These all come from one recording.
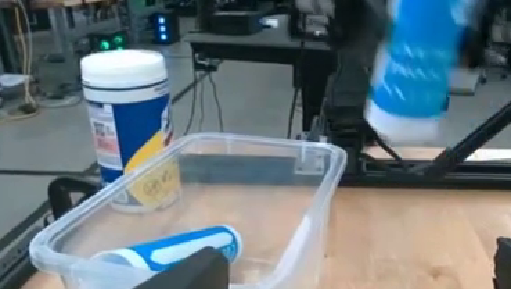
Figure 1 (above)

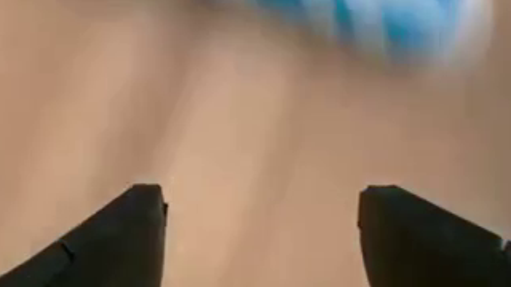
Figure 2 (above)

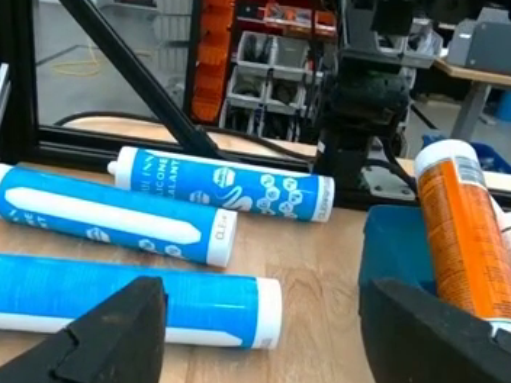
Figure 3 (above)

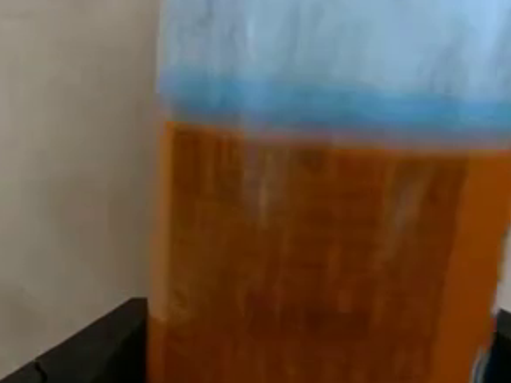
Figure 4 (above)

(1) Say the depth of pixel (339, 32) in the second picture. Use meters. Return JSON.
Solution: {"estimate_m": 0.24}
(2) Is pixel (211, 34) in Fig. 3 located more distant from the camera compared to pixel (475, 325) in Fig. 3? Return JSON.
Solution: {"estimate": true}
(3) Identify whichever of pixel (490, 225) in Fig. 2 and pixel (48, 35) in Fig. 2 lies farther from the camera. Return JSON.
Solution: {"estimate": "pixel (490, 225) in Fig. 2"}
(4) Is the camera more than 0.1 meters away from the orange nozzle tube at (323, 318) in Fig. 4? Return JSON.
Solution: {"estimate": false}
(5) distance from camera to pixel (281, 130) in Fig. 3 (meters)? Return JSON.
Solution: {"estimate_m": 2.15}
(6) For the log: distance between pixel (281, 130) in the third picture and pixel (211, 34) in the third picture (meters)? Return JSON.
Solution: {"estimate_m": 0.56}
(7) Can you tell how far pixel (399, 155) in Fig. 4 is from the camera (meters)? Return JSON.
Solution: {"estimate_m": 0.06}
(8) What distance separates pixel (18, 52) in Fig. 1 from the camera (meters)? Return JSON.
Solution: {"estimate_m": 4.22}
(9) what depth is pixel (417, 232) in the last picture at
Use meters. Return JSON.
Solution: {"estimate_m": 0.06}
